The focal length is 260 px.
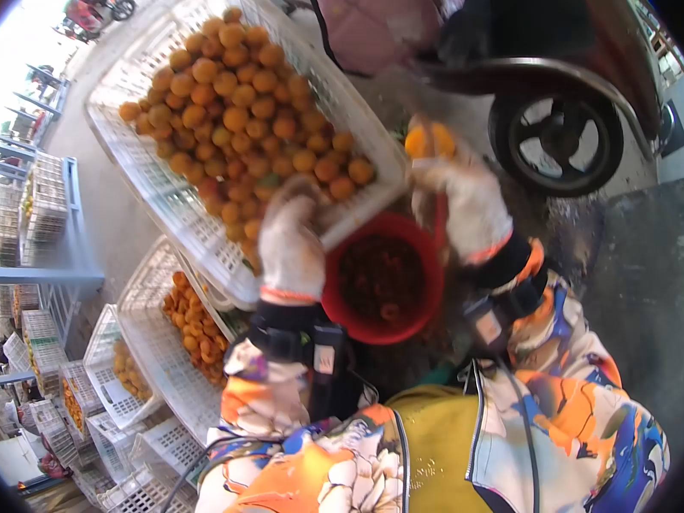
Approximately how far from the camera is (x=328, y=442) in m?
0.220

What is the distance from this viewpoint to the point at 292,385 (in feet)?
0.858

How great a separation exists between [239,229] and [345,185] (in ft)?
0.773

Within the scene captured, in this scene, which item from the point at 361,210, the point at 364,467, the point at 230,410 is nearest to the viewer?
the point at 364,467

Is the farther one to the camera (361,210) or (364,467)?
(361,210)

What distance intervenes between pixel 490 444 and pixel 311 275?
0.811 ft

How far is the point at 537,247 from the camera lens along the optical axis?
0.210 meters

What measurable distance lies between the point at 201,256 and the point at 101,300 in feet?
4.207

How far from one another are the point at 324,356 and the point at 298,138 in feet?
1.382

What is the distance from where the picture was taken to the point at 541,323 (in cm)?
20.8

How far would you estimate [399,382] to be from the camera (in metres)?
0.737

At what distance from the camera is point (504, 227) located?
0.672 ft

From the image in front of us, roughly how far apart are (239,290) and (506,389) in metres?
0.418

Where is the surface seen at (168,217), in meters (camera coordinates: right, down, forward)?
(-0.283, -0.062, 0.357)

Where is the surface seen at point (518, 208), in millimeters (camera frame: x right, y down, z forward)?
(578, -154, 705)

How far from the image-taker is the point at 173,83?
335mm

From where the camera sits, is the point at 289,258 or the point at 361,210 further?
the point at 361,210

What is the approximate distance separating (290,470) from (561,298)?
0.316 m

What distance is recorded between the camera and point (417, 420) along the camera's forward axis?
234mm

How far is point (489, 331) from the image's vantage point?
0.226 meters

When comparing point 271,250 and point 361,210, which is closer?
point 271,250

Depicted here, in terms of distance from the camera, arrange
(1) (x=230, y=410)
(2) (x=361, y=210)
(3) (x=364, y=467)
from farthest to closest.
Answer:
(2) (x=361, y=210)
(1) (x=230, y=410)
(3) (x=364, y=467)

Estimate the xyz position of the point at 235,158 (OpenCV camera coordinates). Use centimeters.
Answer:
(-23.8, -22.0, 52.5)
